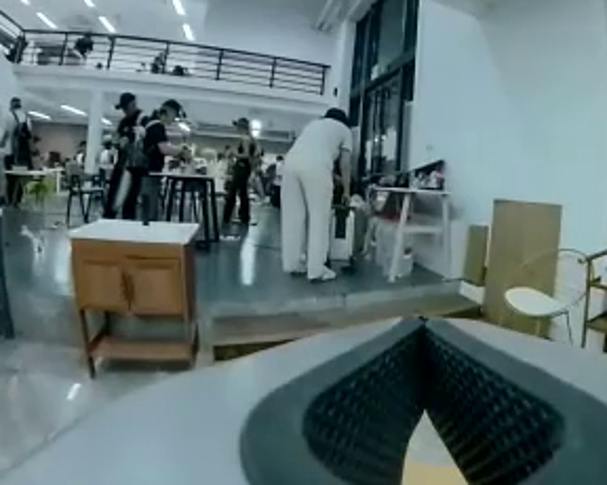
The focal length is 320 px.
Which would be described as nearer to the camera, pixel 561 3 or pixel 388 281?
pixel 561 3

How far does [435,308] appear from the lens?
220.5cm

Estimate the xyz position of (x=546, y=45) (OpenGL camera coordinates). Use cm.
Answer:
(156.7, 130.6, -144.1)

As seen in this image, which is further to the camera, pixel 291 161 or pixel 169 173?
pixel 169 173

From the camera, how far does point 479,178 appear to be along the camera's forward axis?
2329 mm

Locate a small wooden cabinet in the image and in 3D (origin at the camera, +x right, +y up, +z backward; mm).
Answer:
(135, 285), at (-835, -232, -1676)

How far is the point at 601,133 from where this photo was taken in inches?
46.57

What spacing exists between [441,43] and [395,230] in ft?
6.925

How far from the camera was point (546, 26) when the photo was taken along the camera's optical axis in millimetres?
1404

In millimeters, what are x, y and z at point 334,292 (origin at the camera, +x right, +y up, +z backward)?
(209, -358, -2387)

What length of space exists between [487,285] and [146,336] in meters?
2.330

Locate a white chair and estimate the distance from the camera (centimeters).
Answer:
(536, 306), 142.2 centimeters

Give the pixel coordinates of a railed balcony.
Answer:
[184,62]

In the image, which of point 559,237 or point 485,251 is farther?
point 485,251

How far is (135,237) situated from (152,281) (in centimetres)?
23.1

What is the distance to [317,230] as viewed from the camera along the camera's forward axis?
243.9 cm

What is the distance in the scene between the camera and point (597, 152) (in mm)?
1233

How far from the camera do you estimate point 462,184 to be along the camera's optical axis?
101.36 inches

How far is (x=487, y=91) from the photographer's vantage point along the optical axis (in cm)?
211.0

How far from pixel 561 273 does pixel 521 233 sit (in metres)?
0.413
